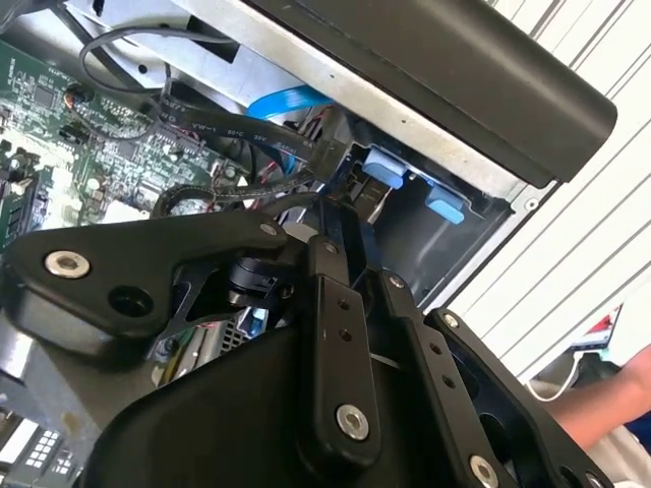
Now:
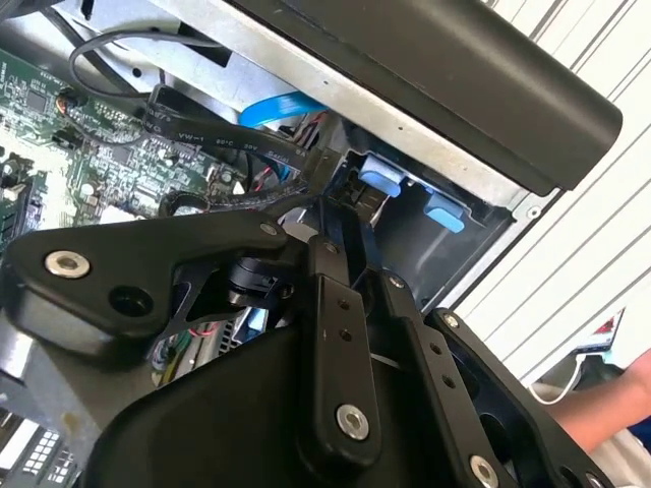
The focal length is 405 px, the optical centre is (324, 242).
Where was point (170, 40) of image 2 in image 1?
[179, 36]
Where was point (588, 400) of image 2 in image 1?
[585, 397]
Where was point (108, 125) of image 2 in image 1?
[114, 121]
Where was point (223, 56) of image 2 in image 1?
[229, 52]
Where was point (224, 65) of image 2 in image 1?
[230, 61]
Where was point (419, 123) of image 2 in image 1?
[421, 116]
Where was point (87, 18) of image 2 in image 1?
[99, 14]
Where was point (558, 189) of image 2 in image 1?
[555, 181]
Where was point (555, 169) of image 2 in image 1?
[553, 161]
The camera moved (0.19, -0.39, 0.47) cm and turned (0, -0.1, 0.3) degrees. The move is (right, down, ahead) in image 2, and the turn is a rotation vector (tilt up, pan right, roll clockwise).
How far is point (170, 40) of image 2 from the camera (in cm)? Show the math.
Match in image 1: (179, 36)
Lens distortion: small
Corrected for the turn = (179, 36) rotated by (0, 0.1, -0.3) degrees = (179, 37)
Disparity in x = 179 - 170 = 9 px, too small to triangulate
Estimated depth ~ 17.9 cm
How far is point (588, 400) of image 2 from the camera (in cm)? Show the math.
Match in image 1: (585, 397)
Lens distortion: small
Corrected for the turn = (585, 397) rotated by (0, 0.1, -0.3) degrees = (587, 396)
Disparity in y = 396 - 400 = -4 px, too small to triangulate
Estimated depth ~ 58.2 cm
